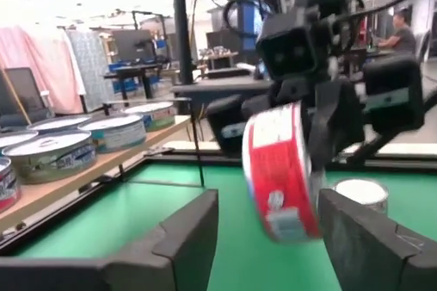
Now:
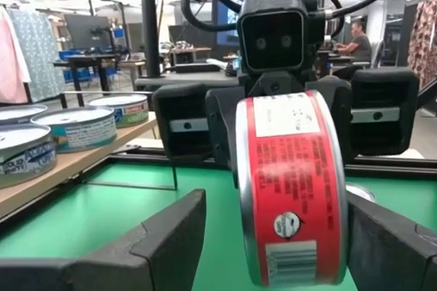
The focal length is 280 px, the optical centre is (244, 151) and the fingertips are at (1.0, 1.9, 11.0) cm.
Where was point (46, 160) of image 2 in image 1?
[88, 158]
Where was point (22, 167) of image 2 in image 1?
[70, 164]
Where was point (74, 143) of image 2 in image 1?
[110, 144]
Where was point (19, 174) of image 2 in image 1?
[68, 169]
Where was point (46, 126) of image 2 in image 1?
[88, 131]
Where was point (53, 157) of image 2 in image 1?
[93, 155]
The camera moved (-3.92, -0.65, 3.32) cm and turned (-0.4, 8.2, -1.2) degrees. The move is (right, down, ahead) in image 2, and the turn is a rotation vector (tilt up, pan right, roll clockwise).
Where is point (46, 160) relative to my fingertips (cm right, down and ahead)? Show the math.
Same point in image 1: (88, 158)
Lens distortion: small
With the camera's turn undone = (88, 158) rotated by (0.4, -8.2, 1.2) degrees = (30, 153)
Parallax in x = 30 − 46 = -16 px
Pixels from centre = 30 − 244 = -214 px
Depth = (focal length × move right − pixels from centre × move ahead) / parallax = (280 × (-3.92) − (-214) × 3.32) / (-16) = (-1097.6 − (-710.48)) / (-16) = -387.12 / (-16) = 24.2 cm
Right of the camera = (x − centre x) × depth / focal length = (46 − 244) × 24.2 / 280 = -17.1 cm
Down from the camera = (y − centre y) × depth / focal length = (160 − 151) × 24.2 / 280 = 0.8 cm
Offset = (right, down, depth) − fingertips = (-17.1, 0.8, 24.2) − (1.0, 1.9, 11.0) = (-18.1, -1.1, 13.2) cm
Between the fingers? no
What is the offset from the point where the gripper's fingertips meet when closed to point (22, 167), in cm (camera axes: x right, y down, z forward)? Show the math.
Same point in image 1: (70, 164)
Lens distortion: small
With the camera's turn undone = (70, 164) rotated by (0.4, -8.2, 1.2) degrees = (8, 159)
Parallax in x = 8 − 22 = -14 px
Pixels from centre = 8 − 244 = -236 px
Depth = (focal length × move right − pixels from centre × move ahead) / parallax = (280 × (-3.92) − (-236) × 3.32) / (-14) = (-1097.6 − (-783.52)) / (-14) = -314.08 / (-14) = 22.4 cm
Right of the camera ≈ -18.0 cm
Down from the camera ≈ 1.3 cm
Offset = (right, down, depth) − fingertips = (-18.0, 1.3, 22.4) − (1.0, 1.9, 11.0) = (-19.0, -0.6, 11.4) cm
Between the fingers? no
